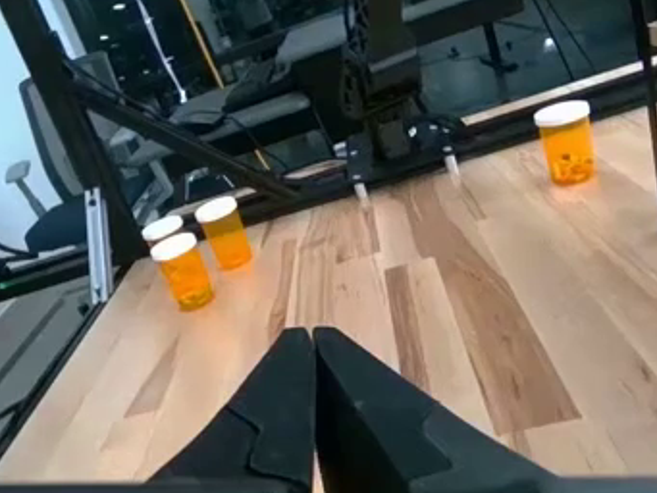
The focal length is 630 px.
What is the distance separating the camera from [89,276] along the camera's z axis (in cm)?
72.0

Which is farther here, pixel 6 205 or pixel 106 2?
pixel 106 2

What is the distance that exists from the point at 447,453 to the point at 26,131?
3.352m

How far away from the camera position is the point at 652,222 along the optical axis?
49.0cm

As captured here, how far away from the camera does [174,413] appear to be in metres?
0.444

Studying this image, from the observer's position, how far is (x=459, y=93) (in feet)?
11.486

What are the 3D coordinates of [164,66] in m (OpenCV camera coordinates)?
(-0.877, -0.962, 3.271)

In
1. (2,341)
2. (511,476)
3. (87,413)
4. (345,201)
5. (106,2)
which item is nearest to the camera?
(511,476)

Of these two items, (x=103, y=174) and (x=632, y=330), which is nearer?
(x=632, y=330)

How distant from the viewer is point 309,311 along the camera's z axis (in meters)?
0.526

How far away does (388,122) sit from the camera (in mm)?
736

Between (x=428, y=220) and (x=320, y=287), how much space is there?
13.6cm

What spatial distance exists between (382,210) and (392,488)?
2.029 ft

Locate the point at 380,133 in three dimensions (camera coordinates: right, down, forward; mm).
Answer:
(58, -132, 743)

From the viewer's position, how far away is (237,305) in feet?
1.898

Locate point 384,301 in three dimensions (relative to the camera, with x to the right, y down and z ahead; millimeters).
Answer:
(42, 43, 502)

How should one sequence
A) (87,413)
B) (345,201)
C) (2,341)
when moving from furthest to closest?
(2,341) → (345,201) → (87,413)

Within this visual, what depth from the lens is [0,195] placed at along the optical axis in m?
2.892

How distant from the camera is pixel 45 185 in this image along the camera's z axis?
2.866 meters

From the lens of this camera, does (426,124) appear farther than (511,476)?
Yes

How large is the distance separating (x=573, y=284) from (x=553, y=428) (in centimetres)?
14.1

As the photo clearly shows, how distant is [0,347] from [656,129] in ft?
9.687

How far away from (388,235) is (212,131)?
57.3cm
